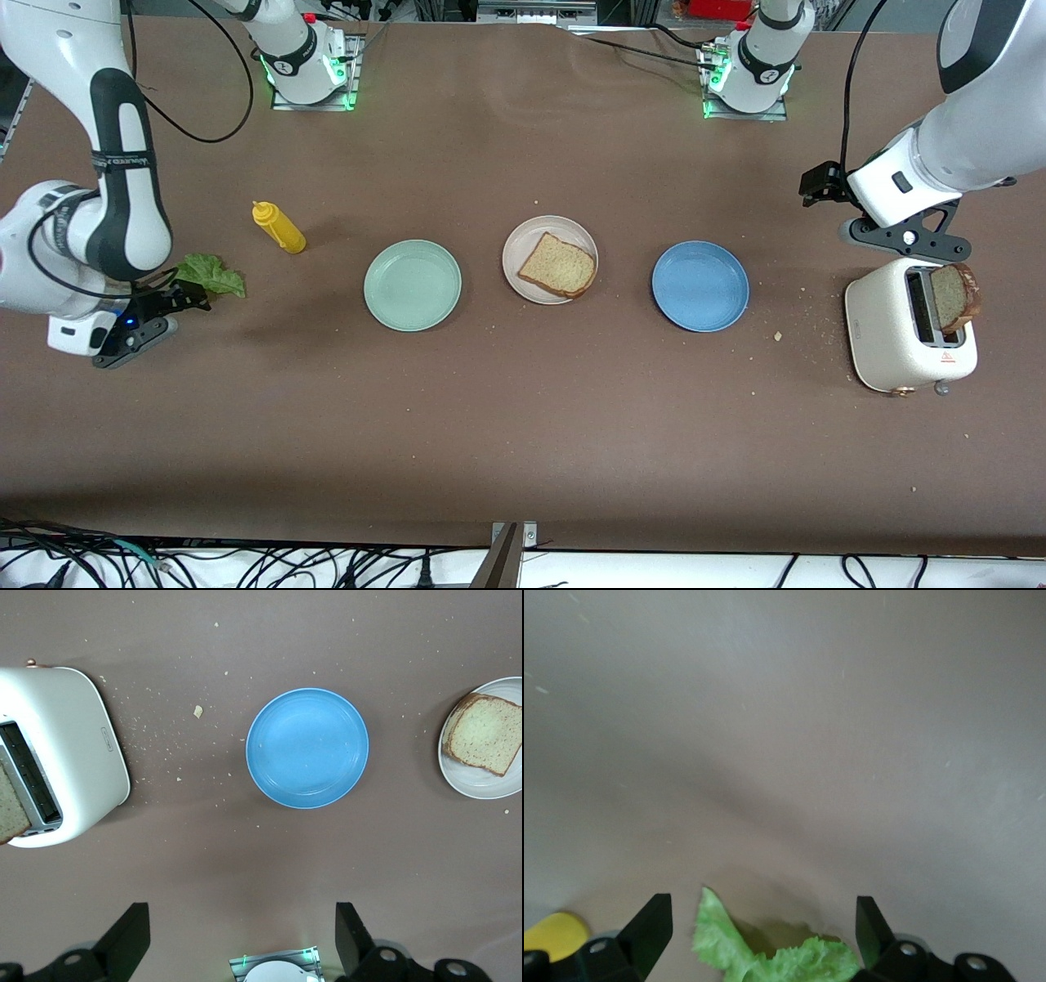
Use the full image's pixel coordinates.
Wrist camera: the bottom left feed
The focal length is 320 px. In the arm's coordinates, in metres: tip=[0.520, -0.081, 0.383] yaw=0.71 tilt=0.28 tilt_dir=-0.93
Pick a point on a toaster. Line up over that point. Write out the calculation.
Toaster: at (61, 753)
Spot straight below the gripper: (260, 744)
Error right in the picture ≈ -0.238 m
Error up in the picture ≈ 0.027 m (as if seen from straight overhead; perspective puts the point's pixel below the landing spot)
Picture right, in the arm's axes = (cos(yaw), sin(yaw)) = (cos(0.71), sin(0.71)) = (0.758, 0.652)
Picture up, in the arm's axes = (-sin(yaw), cos(yaw)) = (-0.652, 0.758)
Move = error right * picture right + error up * picture up = -0.238 * (0.758, 0.652) + 0.027 * (-0.652, 0.758) = (-0.198, -0.135) m
Goal = tip + move = (0.520, -0.081) + (-0.198, -0.135) = (0.322, -0.216) m
Length of the move = sqrt((-0.198)^2 + (-0.135)^2) = 0.240 m
Lined up already (within 0.02 m)? 0.240 >= 0.02, so no
